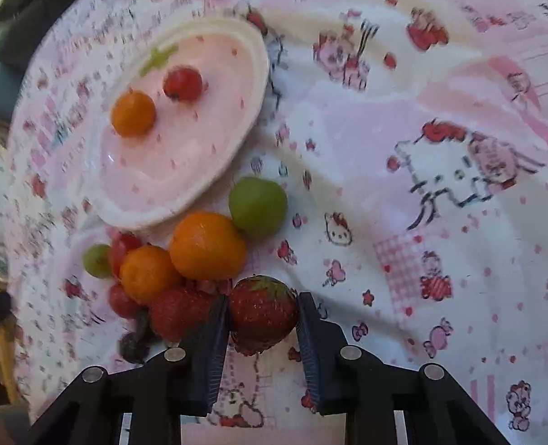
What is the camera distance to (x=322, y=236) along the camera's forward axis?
14.2 cm

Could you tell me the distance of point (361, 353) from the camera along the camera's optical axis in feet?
0.247

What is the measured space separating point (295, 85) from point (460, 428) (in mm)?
194

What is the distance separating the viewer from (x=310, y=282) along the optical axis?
0.138 meters

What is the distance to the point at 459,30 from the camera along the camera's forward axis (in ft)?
0.361

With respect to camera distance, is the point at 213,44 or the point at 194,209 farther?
the point at 213,44

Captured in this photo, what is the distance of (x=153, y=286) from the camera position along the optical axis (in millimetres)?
160

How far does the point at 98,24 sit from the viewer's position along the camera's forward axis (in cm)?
33.0

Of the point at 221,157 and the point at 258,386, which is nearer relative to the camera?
the point at 258,386

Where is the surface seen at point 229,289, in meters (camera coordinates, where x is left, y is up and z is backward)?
(0.027, -0.040, -0.163)

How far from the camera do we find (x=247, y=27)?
0.567 feet

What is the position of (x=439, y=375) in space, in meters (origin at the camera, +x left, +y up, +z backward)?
(-0.048, -0.043, -0.061)

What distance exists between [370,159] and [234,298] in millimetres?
89

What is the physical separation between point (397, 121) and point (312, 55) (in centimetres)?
7.9

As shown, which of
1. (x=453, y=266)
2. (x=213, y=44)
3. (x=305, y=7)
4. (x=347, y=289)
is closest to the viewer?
(x=453, y=266)

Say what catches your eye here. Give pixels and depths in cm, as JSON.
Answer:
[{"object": "strawberry", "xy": [261, 313], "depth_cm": 10.4}, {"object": "pink plate", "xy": [129, 211], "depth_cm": 19.6}, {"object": "small red fruit", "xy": [182, 84], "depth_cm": 19.3}]

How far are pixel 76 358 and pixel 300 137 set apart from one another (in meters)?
0.293

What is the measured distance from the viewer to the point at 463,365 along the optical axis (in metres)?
0.091
